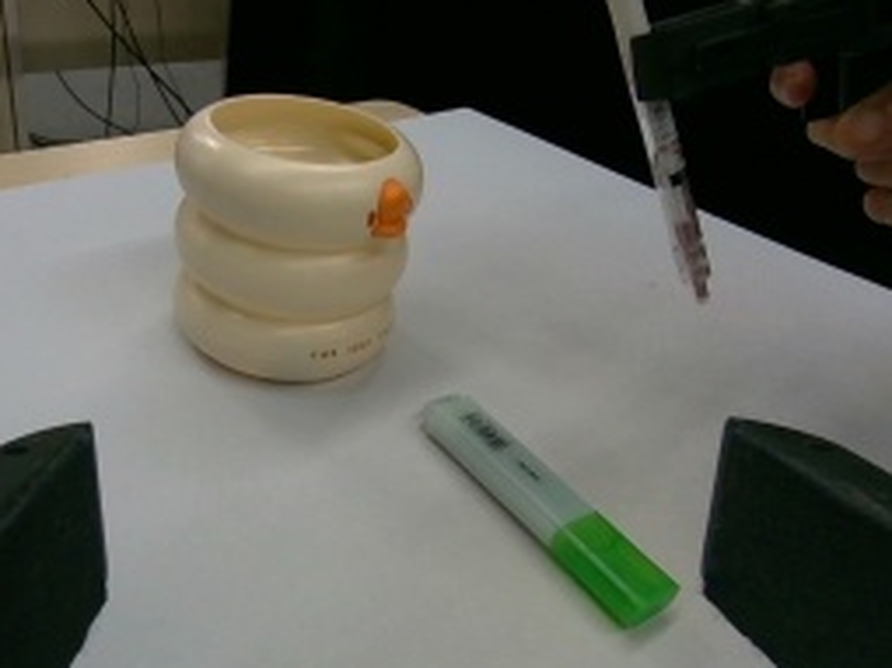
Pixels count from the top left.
1. Figure out the length of the pen seen at (627, 585). (Unit: cm) Answer in JSON.
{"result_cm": 11.7}
